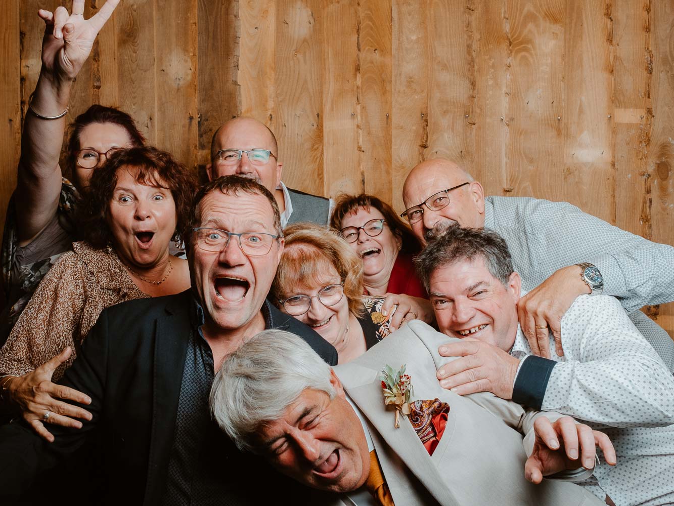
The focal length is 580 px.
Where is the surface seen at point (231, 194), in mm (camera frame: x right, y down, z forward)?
(-344, -191, 1877)

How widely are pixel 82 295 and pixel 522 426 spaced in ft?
5.27

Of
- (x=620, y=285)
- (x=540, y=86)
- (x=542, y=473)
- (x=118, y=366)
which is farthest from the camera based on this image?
(x=540, y=86)

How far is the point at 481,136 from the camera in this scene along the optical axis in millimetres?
3480

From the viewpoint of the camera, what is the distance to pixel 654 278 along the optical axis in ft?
7.73

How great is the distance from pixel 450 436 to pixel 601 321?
27.5 inches

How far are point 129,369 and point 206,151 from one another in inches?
77.0

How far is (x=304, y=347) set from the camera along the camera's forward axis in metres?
1.68

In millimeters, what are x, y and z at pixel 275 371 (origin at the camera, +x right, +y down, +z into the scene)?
(-168, 323, 1564)

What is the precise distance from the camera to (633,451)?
1908 mm

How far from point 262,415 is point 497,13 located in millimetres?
2928

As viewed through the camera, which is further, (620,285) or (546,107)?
(546,107)

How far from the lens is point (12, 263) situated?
2.42 meters

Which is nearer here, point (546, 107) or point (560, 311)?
point (560, 311)

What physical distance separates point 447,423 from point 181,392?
816mm

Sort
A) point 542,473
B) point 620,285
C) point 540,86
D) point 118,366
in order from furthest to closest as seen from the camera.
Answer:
point 540,86 → point 620,285 → point 118,366 → point 542,473

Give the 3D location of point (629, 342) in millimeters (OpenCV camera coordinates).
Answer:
(900, 276, 1789)

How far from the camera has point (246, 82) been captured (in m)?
3.47

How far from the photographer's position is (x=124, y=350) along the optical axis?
70.8 inches

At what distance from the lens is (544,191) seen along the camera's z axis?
3.47m

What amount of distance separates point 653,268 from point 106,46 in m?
3.19

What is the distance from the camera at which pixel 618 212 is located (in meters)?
3.46
